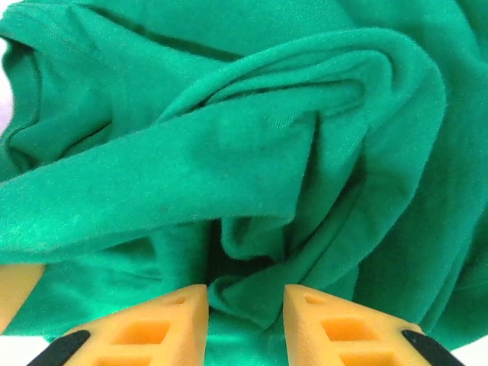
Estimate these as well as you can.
the shirt located at [252, 293] depth value (centimeters): 10.6
end effector lateral offset to the shirt located at [252, 293] (centimeters): 0.2 right
